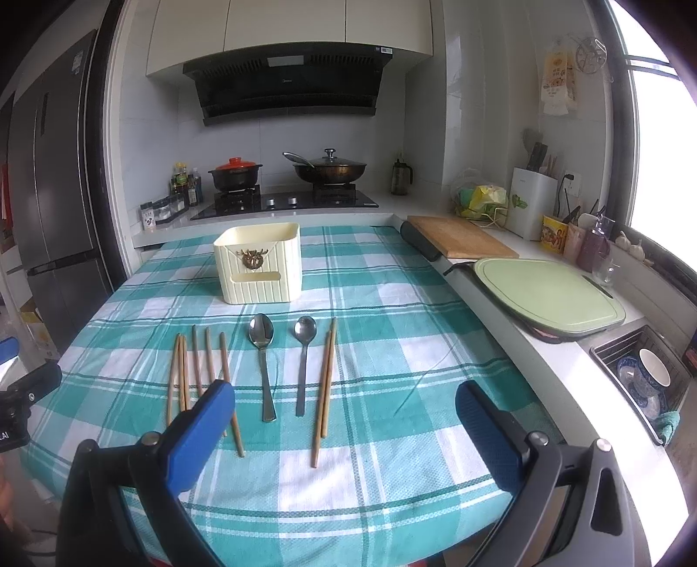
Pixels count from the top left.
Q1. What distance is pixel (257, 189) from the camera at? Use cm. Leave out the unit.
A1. 114.6

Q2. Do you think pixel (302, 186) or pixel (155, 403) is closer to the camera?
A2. pixel (155, 403)

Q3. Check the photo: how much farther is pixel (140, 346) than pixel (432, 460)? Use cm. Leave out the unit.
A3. 13.8

